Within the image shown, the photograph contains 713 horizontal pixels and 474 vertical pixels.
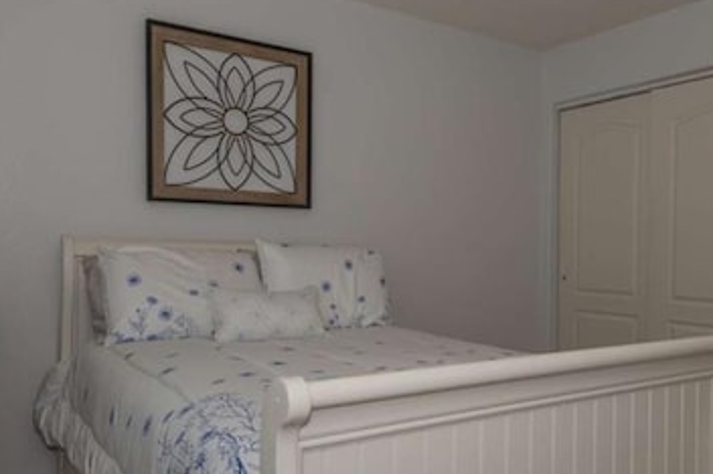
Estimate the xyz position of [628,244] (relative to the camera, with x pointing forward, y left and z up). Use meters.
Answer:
(3.78, -1.56, -0.04)

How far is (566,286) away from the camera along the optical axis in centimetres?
418

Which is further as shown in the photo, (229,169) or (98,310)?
(229,169)

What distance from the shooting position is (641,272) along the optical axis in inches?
146

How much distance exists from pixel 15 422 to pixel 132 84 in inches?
56.4

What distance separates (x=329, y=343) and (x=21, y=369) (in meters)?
1.25

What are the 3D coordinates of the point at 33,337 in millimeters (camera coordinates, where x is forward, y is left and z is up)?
(2841, 1254, -400)

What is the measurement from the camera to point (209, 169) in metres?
3.18

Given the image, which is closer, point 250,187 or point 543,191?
point 250,187

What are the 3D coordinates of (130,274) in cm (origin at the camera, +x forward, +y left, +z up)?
(262, 81, -14)

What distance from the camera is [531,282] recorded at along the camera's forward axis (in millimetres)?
4277

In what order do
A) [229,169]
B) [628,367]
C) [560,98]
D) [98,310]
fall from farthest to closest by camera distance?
[560,98] > [229,169] > [98,310] > [628,367]

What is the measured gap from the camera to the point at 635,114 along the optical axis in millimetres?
3778

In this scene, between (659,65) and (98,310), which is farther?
(659,65)

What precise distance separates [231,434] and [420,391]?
40 centimetres

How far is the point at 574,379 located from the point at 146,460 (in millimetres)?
995

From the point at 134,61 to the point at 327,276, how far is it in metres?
1.20

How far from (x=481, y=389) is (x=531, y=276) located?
10.2 ft

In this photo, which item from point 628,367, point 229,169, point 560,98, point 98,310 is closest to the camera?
point 628,367

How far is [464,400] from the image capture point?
129cm

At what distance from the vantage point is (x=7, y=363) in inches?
110

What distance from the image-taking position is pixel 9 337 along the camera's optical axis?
9.18ft

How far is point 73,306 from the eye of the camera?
2.82m
